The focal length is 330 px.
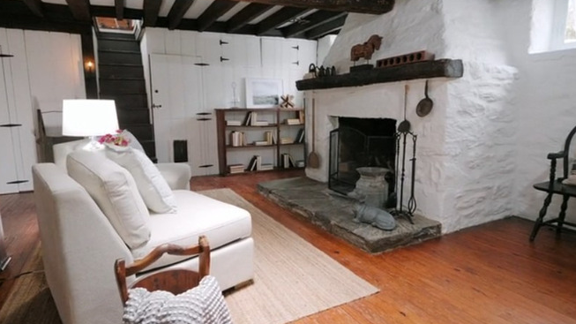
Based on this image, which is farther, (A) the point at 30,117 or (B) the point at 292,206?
(A) the point at 30,117

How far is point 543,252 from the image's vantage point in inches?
101

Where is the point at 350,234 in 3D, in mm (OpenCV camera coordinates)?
(515, 599, 2757)

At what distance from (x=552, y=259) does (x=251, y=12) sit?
4108mm

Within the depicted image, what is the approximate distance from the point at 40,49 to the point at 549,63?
5812 mm

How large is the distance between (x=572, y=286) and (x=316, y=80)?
3.04m

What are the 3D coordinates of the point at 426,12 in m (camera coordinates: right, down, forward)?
(1.24, -1.34, 3.04)

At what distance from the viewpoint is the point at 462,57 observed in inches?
112

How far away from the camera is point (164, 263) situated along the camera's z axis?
1.70m

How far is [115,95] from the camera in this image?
5407mm

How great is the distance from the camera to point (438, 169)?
292cm

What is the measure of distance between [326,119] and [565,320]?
9.97 feet

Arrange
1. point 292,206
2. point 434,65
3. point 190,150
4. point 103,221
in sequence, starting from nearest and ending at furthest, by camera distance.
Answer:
point 103,221, point 434,65, point 292,206, point 190,150

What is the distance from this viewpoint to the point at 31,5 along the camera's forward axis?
3.80 meters

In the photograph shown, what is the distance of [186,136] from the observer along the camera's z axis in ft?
17.6

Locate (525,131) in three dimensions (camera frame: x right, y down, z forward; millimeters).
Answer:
(2278, -286, 3265)

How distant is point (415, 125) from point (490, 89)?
0.74 meters

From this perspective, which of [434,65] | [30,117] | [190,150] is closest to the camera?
[434,65]

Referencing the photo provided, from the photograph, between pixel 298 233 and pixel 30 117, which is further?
pixel 30 117

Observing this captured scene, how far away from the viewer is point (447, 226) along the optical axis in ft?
9.70

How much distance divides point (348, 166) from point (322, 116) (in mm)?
762

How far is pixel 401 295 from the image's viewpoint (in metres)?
2.00

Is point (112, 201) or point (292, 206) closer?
point (112, 201)
